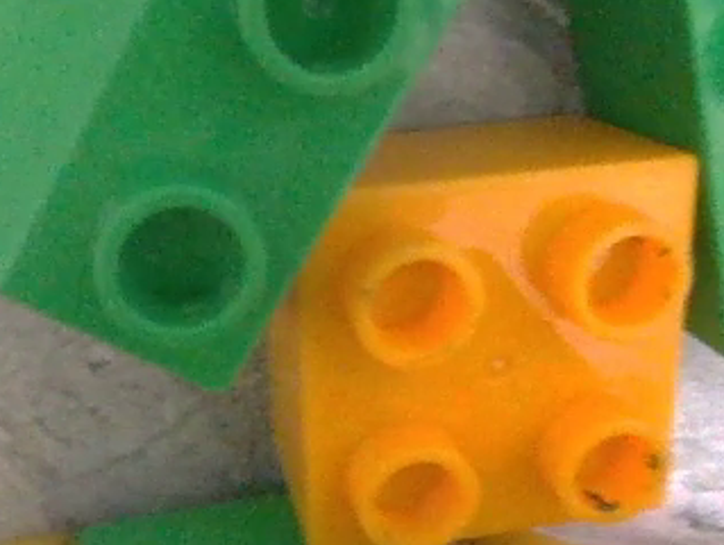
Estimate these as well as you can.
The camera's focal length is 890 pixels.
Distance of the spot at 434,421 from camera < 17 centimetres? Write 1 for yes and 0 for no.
1

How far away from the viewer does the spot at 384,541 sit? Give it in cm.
About 7.0 centimetres

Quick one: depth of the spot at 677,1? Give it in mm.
About 67 millimetres

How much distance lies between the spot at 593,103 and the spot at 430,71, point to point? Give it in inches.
About 0.6 inches

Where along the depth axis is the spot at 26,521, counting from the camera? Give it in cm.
About 8.7 centimetres

